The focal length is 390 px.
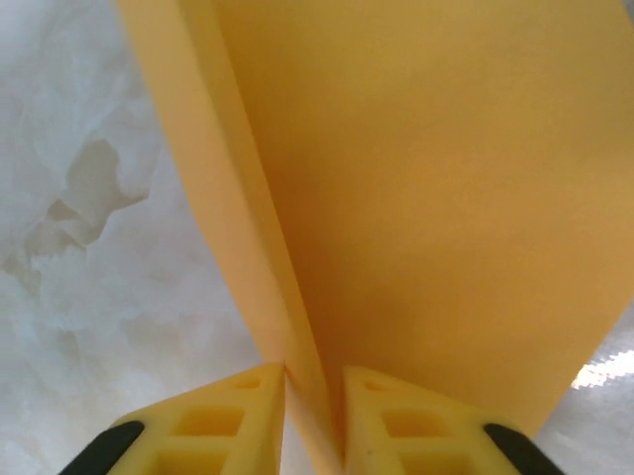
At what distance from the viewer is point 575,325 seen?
8.5 cm

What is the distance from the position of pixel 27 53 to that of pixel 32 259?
0.241 ft

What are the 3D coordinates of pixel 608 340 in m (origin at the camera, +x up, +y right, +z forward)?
(-0.022, 0.065, 0.083)

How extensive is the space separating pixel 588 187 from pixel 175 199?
106mm

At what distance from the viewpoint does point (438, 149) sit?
8.8 centimetres

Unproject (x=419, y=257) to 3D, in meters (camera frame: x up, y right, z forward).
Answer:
(-0.004, 0.026, 0.094)

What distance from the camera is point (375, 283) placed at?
99 millimetres

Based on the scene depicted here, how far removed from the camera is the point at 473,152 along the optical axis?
86mm

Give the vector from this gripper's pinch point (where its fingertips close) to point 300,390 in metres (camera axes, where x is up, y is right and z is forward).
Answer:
(-0.005, -0.003, 0.007)

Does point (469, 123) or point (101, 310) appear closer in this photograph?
point (469, 123)

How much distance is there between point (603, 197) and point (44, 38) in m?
0.166

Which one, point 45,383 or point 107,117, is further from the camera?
point 45,383

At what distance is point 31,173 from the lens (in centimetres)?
14.0

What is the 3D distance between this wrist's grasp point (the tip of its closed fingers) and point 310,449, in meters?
0.028

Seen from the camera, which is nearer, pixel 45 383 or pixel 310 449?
pixel 310 449

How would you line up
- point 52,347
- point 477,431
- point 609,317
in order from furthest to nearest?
point 52,347
point 609,317
point 477,431

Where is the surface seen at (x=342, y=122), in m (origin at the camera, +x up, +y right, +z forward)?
(0.029, 0.008, 0.094)

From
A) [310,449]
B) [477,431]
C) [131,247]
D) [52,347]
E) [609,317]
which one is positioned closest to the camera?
[477,431]

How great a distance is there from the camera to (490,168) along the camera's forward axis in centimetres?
8.6

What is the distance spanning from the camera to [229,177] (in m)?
0.103

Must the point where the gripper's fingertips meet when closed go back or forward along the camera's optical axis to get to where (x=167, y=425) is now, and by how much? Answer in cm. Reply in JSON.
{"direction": "back", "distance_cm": 3.1}

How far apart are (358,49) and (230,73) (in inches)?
1.33

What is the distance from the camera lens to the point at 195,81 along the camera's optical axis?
0.102 m

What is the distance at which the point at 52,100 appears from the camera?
0.428ft

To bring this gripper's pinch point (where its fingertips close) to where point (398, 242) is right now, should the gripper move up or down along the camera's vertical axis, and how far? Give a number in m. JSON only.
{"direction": "up", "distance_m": 0.034}

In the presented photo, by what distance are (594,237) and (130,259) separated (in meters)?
0.130

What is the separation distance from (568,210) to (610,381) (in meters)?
0.039
